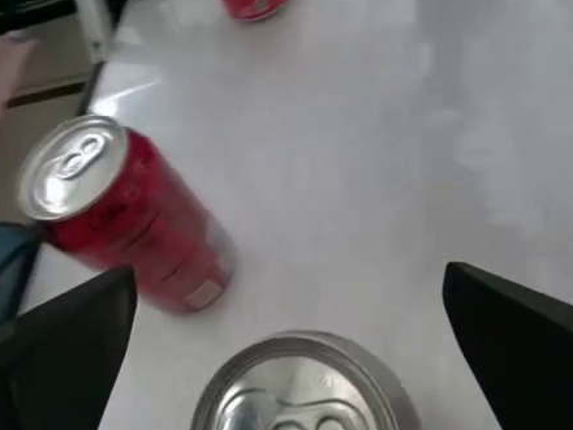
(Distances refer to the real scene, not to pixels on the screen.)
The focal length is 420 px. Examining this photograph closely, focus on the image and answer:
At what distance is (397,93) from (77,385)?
289 mm

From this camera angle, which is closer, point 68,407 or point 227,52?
point 68,407

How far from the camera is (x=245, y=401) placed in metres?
0.114

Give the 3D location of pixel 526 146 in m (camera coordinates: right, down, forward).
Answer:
(0.144, -0.041, 0.266)

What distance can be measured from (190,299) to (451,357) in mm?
138

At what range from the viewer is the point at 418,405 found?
0.695ft

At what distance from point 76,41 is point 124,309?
0.478 m

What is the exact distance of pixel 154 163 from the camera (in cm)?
17.7

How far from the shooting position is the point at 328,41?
354mm

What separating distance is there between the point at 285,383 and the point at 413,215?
0.569 feet

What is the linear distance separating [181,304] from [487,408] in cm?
16.0

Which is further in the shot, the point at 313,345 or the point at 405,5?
the point at 405,5

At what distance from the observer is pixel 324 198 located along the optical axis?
0.282 meters

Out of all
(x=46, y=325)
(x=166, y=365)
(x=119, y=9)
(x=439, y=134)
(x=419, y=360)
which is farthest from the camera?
(x=119, y=9)

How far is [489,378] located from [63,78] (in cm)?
226.9

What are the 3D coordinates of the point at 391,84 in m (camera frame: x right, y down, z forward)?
(0.075, -0.095, 0.315)

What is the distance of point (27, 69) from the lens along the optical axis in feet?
6.853

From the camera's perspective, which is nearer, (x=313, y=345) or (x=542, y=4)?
(x=313, y=345)

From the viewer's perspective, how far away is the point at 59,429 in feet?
0.217

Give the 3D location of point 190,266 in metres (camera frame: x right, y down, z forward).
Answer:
(-0.049, 0.026, 0.213)

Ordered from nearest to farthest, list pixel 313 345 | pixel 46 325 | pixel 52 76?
pixel 46 325 → pixel 313 345 → pixel 52 76

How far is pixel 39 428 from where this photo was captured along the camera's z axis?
0.199ft

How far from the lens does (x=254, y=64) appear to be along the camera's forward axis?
1.190 feet
